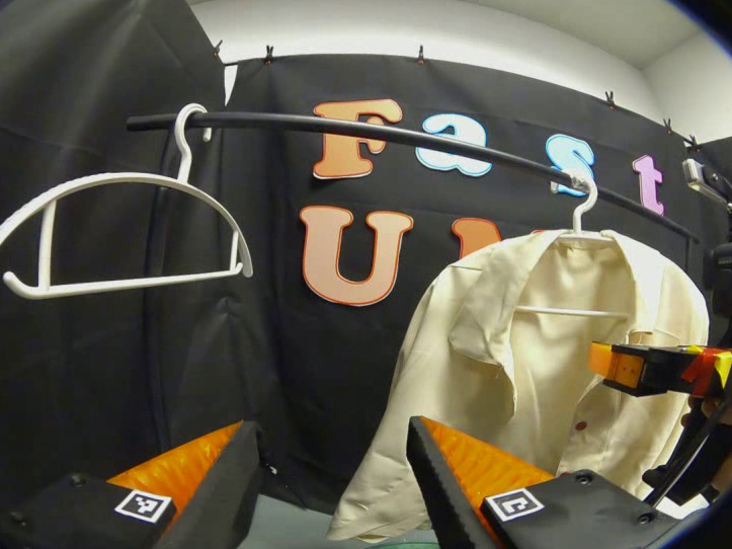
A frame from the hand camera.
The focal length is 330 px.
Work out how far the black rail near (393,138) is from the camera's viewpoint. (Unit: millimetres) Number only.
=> 281
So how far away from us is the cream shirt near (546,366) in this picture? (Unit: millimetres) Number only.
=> 332
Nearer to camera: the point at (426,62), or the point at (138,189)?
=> point at (138,189)
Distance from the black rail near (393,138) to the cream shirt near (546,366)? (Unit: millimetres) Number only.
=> 333
